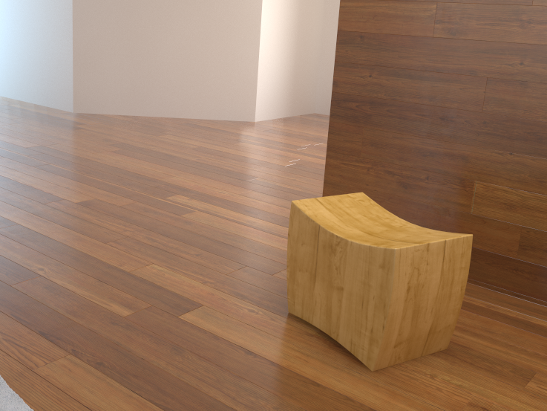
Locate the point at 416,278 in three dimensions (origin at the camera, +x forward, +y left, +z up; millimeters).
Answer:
(2077, -439, -224)

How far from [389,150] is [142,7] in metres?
4.06

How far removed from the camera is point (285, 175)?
180 inches

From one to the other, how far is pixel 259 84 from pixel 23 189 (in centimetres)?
329

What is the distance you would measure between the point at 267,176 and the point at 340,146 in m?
1.38

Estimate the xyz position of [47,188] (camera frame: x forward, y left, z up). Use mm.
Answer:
(3866, 1356, 101)

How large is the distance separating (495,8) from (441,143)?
586mm

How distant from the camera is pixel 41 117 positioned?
241 inches

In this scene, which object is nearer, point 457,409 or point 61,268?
point 457,409

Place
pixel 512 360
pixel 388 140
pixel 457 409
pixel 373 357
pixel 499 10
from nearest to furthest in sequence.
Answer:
pixel 457 409 < pixel 373 357 < pixel 512 360 < pixel 499 10 < pixel 388 140

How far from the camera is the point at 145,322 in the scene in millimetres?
2337

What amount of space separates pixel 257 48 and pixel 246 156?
181 centimetres

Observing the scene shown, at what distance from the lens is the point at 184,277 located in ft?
9.03

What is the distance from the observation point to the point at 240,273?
9.31 ft

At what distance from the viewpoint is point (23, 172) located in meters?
4.19

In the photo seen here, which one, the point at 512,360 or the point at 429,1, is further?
the point at 429,1

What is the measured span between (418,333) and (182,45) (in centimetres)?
487

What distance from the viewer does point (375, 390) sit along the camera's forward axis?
2045mm

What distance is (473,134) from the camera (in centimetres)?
280

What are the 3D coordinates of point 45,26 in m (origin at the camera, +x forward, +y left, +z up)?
(6.54, 2.33, 1.83)

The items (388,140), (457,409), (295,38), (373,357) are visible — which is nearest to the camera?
(457,409)

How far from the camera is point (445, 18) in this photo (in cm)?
277

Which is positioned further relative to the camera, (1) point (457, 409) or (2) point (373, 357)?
(2) point (373, 357)
